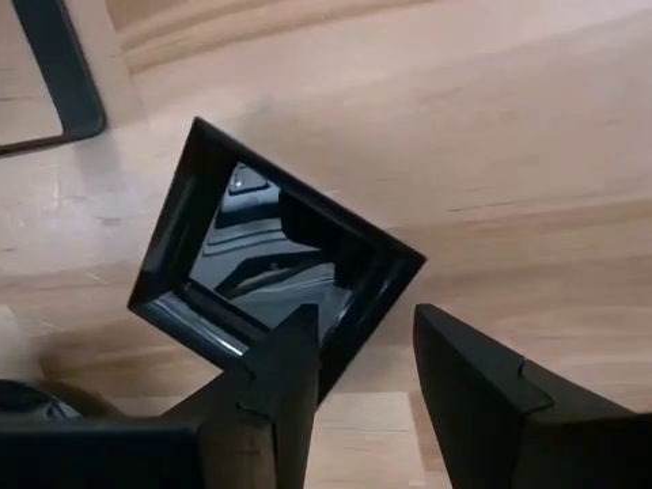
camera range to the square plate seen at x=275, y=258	13 cm
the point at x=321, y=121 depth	11 cm
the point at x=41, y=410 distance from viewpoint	15 cm
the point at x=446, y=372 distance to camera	8 cm
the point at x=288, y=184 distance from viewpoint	12 cm
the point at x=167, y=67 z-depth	12 cm
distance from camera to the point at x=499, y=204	11 cm
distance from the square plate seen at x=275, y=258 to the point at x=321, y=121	4 cm
